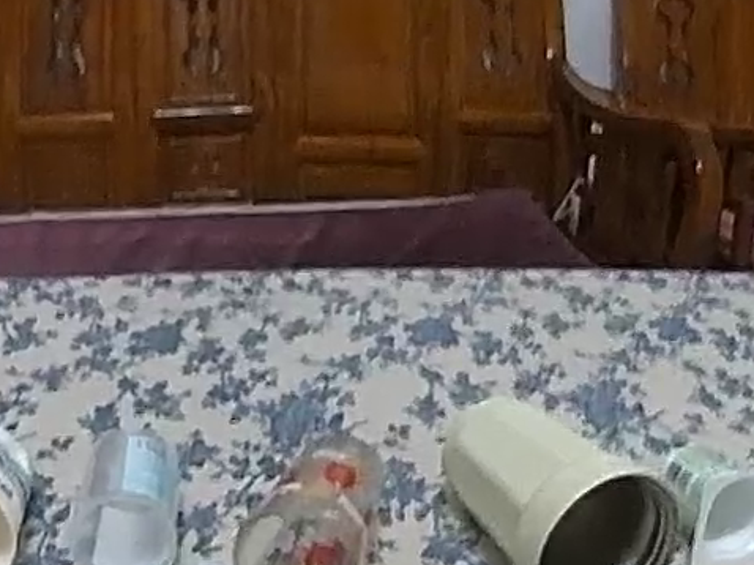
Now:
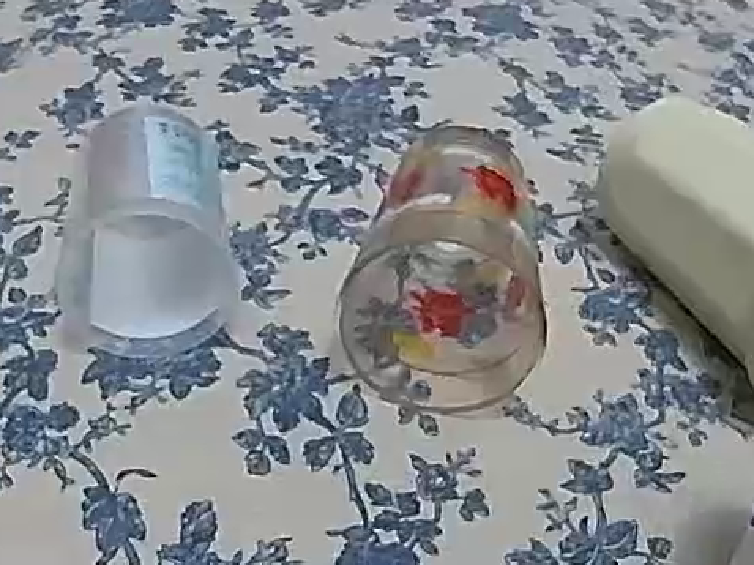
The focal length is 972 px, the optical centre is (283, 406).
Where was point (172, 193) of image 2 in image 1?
[138, 488]
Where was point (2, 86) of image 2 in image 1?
[52, 403]
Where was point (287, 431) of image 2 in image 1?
out of view
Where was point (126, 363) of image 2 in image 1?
out of view
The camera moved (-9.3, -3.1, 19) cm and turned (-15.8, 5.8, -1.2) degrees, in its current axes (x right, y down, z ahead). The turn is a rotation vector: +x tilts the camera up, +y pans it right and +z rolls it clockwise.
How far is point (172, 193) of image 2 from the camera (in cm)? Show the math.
Same point in image 1: (138, 488)
Lens distortion: small
Without the rotation = (138, 488) rotated by (15.8, -5.8, 1.2) degrees = (33, 212)
Shift in x = 33 - 172 = -139 px
Pixels from centre = 33 - 283 = -250 px
Depth = (focal length × move right - pixels from centre × move ahead) / shift = (972 × (-9.3) - (-250) × 19) / (-139) = (-9039.6 - (-4750)) / (-139) = -4289.6 / (-139) = 30.9 cm
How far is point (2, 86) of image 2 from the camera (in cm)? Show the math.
Same point in image 1: (52, 403)
Lens distortion: too large to triangulate
Estimated depth ≈ 46.6 cm
